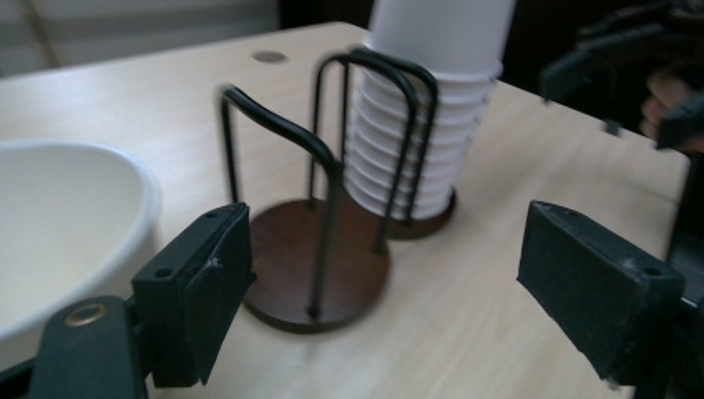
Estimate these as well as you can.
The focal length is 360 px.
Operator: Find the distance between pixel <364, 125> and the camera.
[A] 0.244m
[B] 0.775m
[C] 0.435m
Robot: A
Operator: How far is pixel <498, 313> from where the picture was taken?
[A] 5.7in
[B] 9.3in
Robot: B
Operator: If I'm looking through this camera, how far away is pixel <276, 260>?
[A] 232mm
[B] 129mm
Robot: A
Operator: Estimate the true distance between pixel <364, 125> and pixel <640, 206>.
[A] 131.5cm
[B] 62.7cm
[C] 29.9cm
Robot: C
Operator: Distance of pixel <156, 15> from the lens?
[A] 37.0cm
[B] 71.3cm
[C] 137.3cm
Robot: C
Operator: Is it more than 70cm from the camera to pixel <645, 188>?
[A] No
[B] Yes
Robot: A
